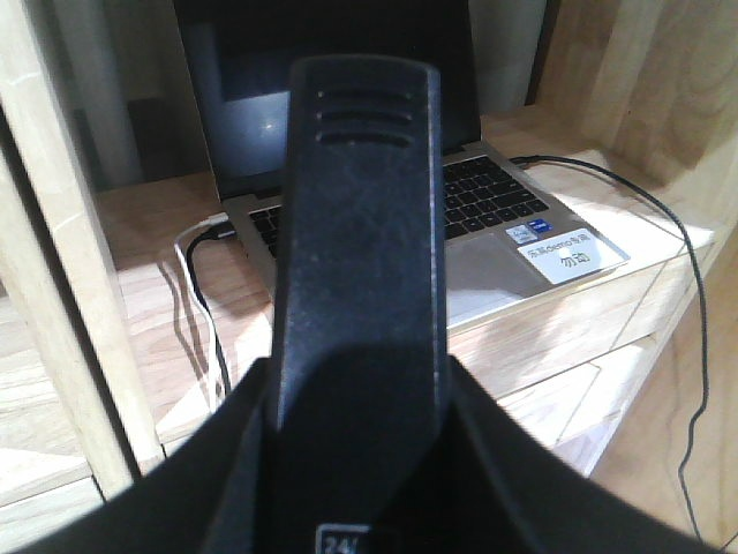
depth at point (505, 114)	75.7 cm
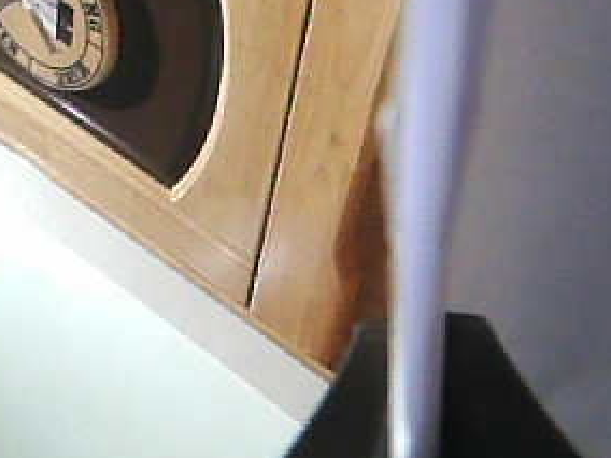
depth at point (74, 381)	113.9 cm
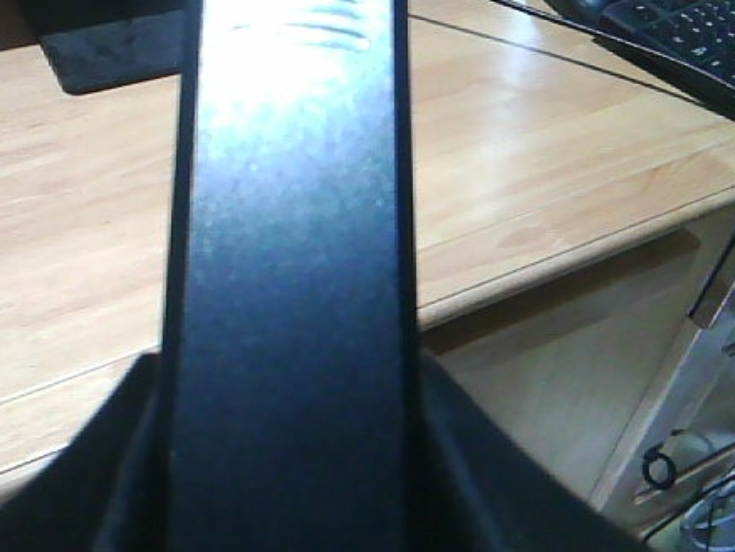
depth at the stapler near (291, 170)	10.4 cm
